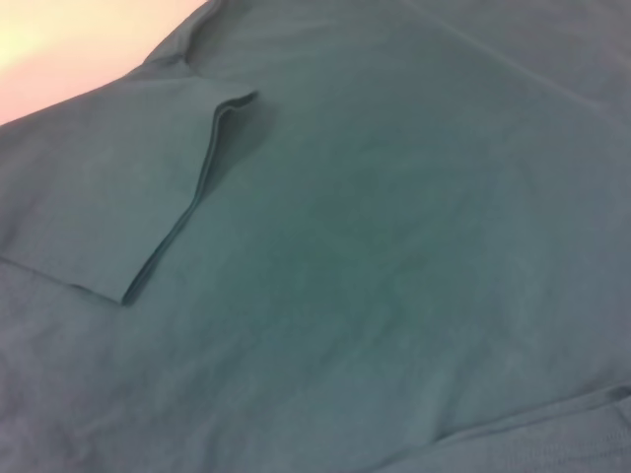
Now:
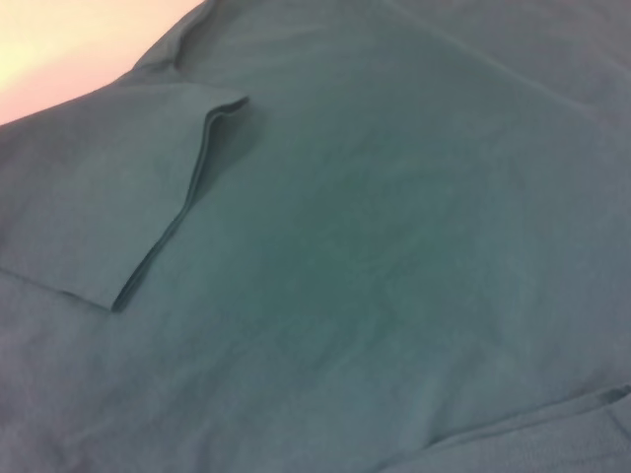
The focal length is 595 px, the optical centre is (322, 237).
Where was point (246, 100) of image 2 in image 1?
[256, 94]
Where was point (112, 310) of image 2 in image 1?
[122, 303]
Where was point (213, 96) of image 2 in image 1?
[222, 91]
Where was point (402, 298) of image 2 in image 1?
[409, 293]
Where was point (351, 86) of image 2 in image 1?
[360, 81]
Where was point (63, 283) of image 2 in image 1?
[72, 276]
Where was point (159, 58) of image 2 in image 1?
[169, 53]
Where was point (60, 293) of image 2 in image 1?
[69, 286]
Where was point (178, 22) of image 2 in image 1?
[188, 17]
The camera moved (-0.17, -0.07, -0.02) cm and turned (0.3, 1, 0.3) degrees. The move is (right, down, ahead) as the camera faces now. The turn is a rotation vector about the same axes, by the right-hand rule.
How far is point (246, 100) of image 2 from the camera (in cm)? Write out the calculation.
Match in image 1: (256, 94)
Lens distortion: small
With the camera's turn undone = (256, 94) rotated by (-0.3, -1, -0.3) degrees = (245, 97)
Parallax in y = 97 − 100 = -3 px, too small to triangulate
Depth ≈ 43.2 cm
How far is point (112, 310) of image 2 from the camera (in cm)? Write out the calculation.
Match in image 1: (122, 303)
Lens distortion: small
With the camera's turn undone = (122, 303) rotated by (-0.3, -1, -0.3) degrees = (111, 308)
Parallax in y = 308 − 310 = -2 px, too small to triangulate
Depth ≈ 33.4 cm
